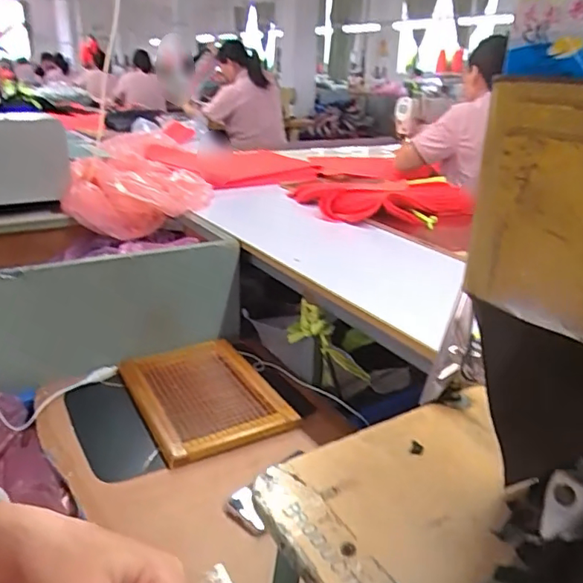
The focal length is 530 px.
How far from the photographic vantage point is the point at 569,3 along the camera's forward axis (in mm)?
277

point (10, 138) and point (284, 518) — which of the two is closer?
point (284, 518)

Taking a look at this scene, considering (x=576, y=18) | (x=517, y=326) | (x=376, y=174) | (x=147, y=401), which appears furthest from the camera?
(x=376, y=174)

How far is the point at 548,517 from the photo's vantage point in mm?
282

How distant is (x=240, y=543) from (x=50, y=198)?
1.01 metres

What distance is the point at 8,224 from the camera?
1284 mm

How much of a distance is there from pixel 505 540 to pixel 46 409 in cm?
81.6

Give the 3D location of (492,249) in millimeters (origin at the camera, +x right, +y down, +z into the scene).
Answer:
(106, -22, 281)

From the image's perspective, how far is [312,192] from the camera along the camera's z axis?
4.747 feet

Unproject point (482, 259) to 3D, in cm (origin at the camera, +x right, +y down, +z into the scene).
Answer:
(10.3, -1.7, 28.8)

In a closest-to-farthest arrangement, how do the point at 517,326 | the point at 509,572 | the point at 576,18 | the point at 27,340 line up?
the point at 576,18
the point at 517,326
the point at 509,572
the point at 27,340

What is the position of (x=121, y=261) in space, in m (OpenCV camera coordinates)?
(-0.339, -0.060, 1.065)

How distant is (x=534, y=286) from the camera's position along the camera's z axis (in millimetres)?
264

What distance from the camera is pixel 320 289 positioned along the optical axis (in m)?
0.94

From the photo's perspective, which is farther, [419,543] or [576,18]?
[419,543]

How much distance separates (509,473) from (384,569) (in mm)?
160

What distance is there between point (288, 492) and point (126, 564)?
0.21m

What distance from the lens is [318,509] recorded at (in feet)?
1.50

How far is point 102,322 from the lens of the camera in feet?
3.63

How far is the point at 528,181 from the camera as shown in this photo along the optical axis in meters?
0.28

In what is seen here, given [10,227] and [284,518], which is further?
[10,227]

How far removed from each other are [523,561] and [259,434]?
1.774 feet

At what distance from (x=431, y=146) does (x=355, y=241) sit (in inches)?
21.16
